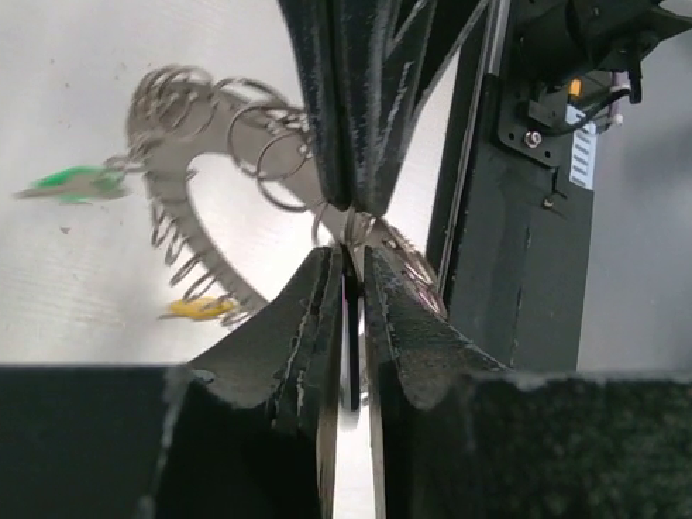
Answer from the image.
1. If the robot turns its camera a little to the left, does the yellow-orange key at 202,308 move toward the middle of the view?
yes
2. A caption banner slides in from one edge of the photo. From which edge, top or bottom, must it come to cover the green key at 78,184 before the yellow-orange key at 202,308?
top
3. For a person facing the camera, which one is on their right, the green key at 78,184 or the black arm mount at 523,110?
the green key
4. Suppose a coordinate system puts the yellow-orange key at 202,308 at a higher x than the green key at 78,184. Toward which image side, right or left, does x increase?
right
5. Which direction, right or left, would a camera pan that heads toward the black arm mount at 523,110?
right
